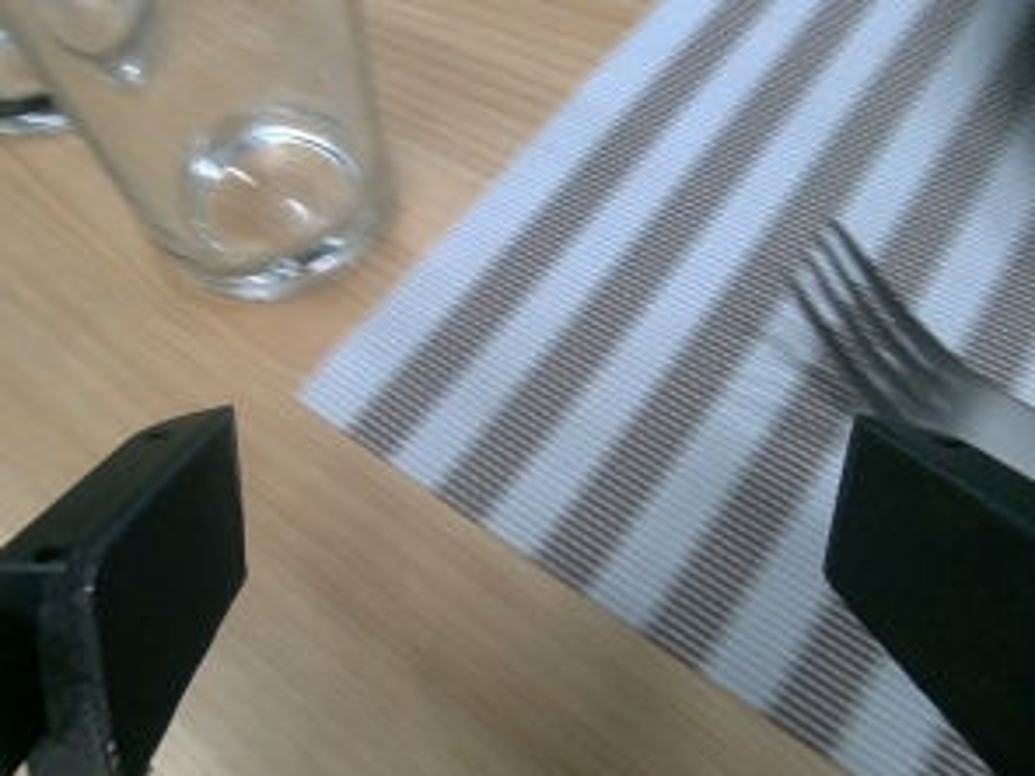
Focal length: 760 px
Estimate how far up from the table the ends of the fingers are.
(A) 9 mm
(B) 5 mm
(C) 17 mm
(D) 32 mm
(D)
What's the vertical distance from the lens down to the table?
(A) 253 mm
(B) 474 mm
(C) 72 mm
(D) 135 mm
(D)
